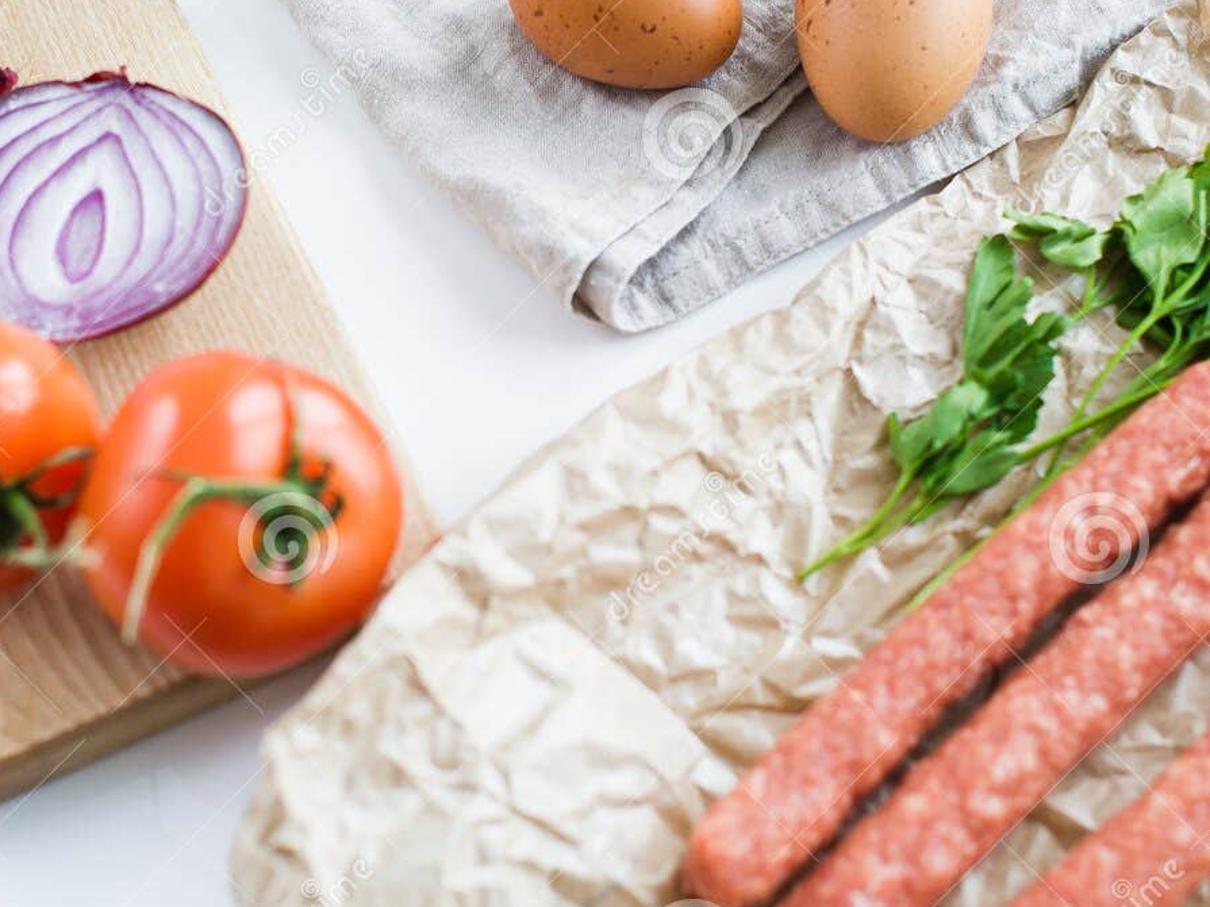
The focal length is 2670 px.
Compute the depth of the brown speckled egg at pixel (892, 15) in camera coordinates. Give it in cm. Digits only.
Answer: 57.3
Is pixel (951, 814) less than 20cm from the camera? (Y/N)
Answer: N.
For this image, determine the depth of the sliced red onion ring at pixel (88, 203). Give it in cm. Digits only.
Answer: 56.8
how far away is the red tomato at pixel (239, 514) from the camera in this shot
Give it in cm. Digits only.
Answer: 50.7
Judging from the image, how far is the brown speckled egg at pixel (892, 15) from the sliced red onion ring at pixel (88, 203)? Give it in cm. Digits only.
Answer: 17.6
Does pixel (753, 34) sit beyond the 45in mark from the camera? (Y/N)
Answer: N.
